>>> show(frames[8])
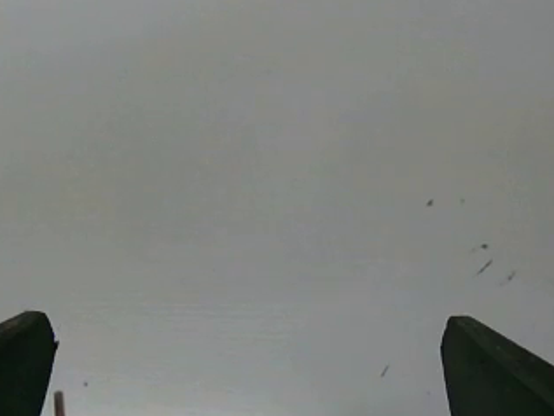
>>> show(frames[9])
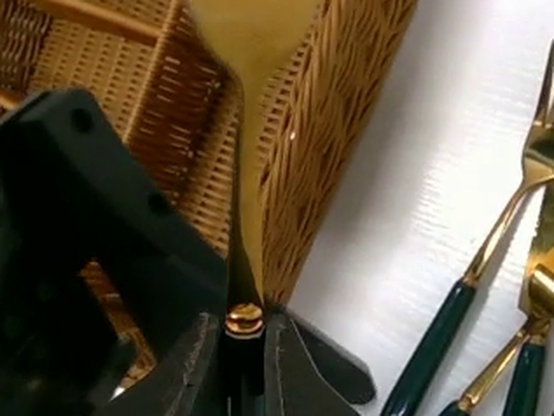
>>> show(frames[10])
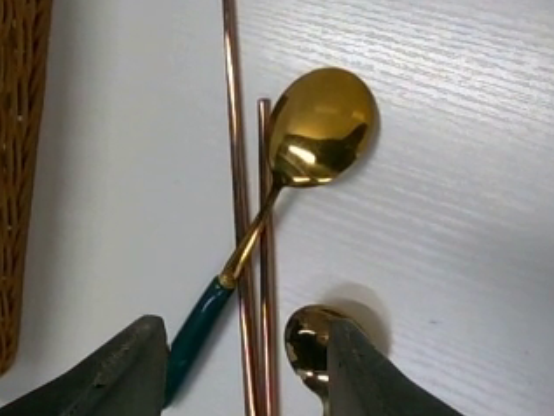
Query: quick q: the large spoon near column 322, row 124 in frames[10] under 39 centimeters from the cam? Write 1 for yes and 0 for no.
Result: 1
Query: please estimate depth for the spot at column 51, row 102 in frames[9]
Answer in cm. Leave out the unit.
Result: 18.8
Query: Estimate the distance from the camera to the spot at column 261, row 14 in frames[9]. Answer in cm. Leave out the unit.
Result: 12.5
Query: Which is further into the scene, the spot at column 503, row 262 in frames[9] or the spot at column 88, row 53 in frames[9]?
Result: spot at column 88, row 53 in frames[9]
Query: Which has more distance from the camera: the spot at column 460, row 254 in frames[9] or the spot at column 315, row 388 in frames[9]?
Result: spot at column 460, row 254 in frames[9]
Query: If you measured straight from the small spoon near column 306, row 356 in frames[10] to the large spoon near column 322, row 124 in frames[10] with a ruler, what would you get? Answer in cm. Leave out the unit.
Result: 8.9
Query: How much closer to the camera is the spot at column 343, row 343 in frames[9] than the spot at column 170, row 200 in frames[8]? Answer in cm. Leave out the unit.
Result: 8.1
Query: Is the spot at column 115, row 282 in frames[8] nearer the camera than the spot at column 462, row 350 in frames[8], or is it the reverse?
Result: spot at column 462, row 350 in frames[8]
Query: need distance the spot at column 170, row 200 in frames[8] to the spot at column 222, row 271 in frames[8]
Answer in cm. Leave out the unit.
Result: 6.0
